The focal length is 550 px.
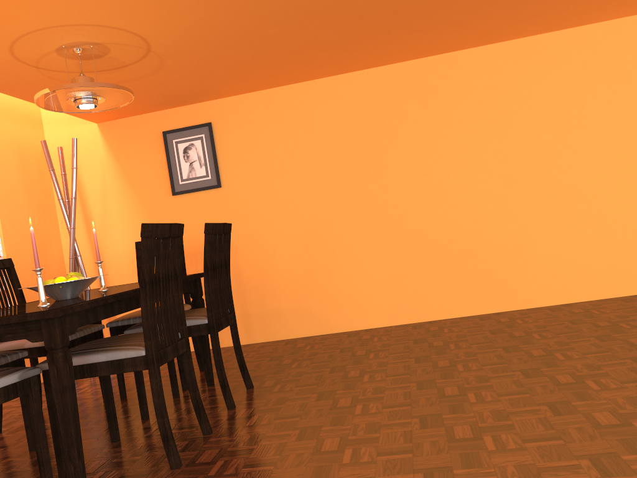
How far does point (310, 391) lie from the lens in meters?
2.42

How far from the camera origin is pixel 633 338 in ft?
8.09

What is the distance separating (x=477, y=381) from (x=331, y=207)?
5.90ft

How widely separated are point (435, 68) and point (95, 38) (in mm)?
2090

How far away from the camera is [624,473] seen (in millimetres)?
1314

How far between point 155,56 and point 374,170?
155 cm

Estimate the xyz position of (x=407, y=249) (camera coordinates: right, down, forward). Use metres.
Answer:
(0.59, 0.07, 3.66)

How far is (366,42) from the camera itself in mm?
3136

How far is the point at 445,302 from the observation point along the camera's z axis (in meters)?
3.63

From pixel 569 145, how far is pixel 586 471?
2597 mm

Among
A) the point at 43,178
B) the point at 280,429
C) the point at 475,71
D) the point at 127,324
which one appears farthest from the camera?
the point at 43,178

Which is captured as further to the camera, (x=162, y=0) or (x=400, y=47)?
(x=400, y=47)

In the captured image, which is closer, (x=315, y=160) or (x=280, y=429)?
(x=280, y=429)

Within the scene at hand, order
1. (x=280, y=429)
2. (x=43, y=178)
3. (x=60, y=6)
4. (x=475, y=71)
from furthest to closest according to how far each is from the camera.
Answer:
(x=43, y=178) → (x=475, y=71) → (x=60, y=6) → (x=280, y=429)

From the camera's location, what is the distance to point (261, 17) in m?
2.56

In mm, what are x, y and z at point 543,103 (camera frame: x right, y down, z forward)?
(1427, -862, 3500)

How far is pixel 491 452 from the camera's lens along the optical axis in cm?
154

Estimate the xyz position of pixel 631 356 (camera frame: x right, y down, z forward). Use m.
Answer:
(1.26, 0.47, 2.22)

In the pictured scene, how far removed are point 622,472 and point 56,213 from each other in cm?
386

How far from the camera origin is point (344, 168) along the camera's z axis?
12.2 feet

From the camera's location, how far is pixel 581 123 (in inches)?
137

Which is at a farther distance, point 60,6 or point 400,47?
point 400,47

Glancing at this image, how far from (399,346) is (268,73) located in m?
1.83
